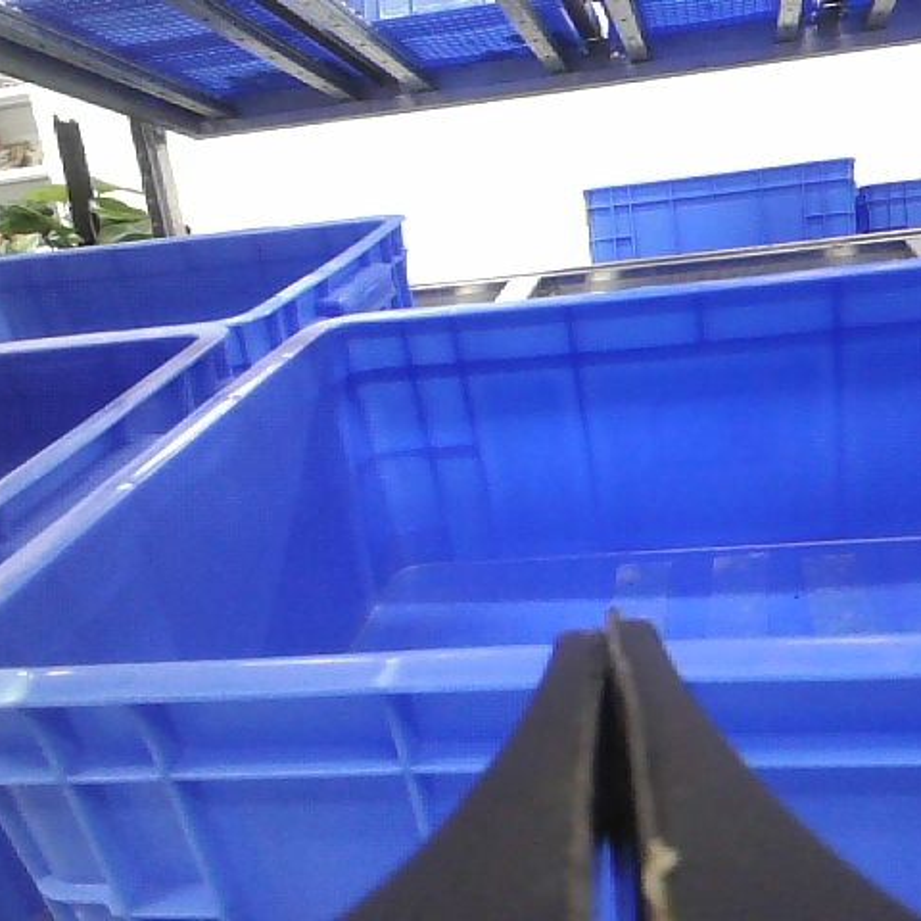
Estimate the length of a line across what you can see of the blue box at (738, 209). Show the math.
Physical size ≈ 41.6 cm
Edge pixels: (590, 227), (854, 195)
Apparent size = √((854 − 590)² + (227 − 195)²) = 266 px
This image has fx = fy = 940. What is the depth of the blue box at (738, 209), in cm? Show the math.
Depth = focal length × physical size ÷ apparent size = 940 × 41.6 ÷ 266 = 147.0 cm
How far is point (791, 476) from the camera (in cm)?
52.4
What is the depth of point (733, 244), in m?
1.498
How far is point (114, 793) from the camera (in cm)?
25.0
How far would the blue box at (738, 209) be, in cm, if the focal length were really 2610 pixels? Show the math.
Depth = focal length × physical size ÷ apparent size = 2610 × 41.6 ÷ 266 = 408.2 cm
